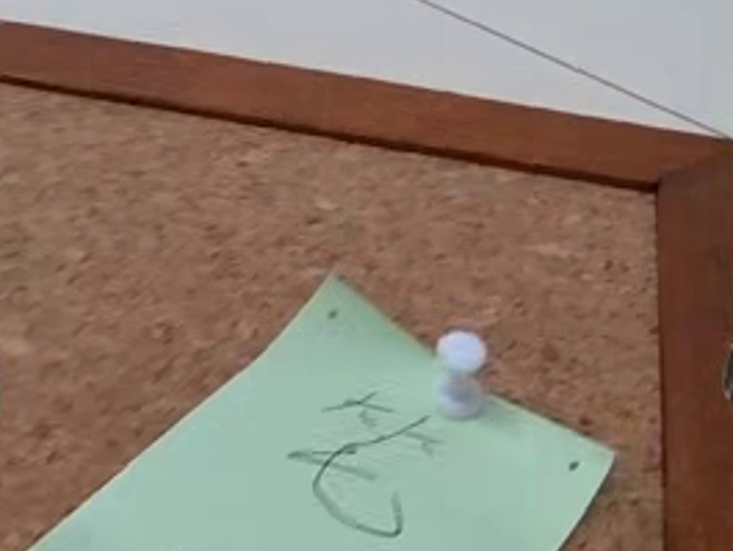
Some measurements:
Looking at this photo, what's the depth of the spot at pixel (336, 521)? Roughly is fine. Use a full sentence.
The photo places the spot at pixel (336, 521) at a depth of 0.14 m.

How much distance separates the camera from the spot at pixel (698, 272)? Roughly is fine. Tell me briefly.
The spot at pixel (698, 272) sits 0.18 m from the camera.

Is it the case that the spot at pixel (435, 123) lies farther from the camera than the spot at pixel (258, 353)?
yep

Which of the spot at pixel (385, 148) and the spot at pixel (84, 289) is at the greater distance from the camera? Use a full sentence.
Of the pair the spot at pixel (385, 148) and the spot at pixel (84, 289), the one farther out is the spot at pixel (385, 148).

How far away does the spot at pixel (554, 389) sit from the point where this was shot? Roughly is fine. Use a full sentence.
Looking through the camera, the spot at pixel (554, 389) is about 0.16 m away.

Judging from the image, how far is the spot at pixel (435, 123) from the spot at pixel (258, 353)? Roughly is fine. Use a full sentence.
Taking depth into account, the spot at pixel (435, 123) and the spot at pixel (258, 353) are 0.06 m apart.

